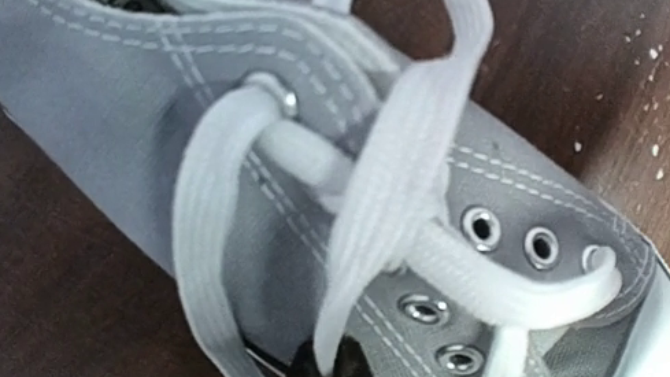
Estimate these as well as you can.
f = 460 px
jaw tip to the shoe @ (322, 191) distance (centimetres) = 5.4
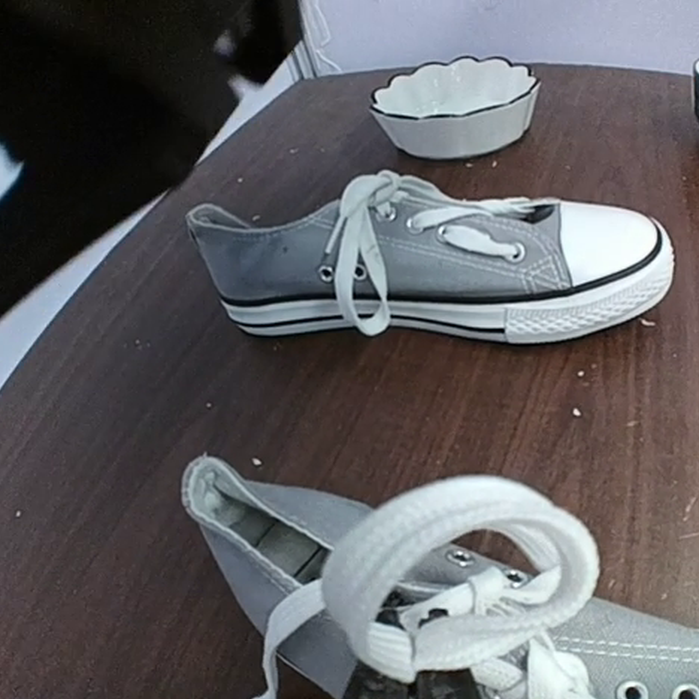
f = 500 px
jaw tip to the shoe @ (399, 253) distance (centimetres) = 17.4
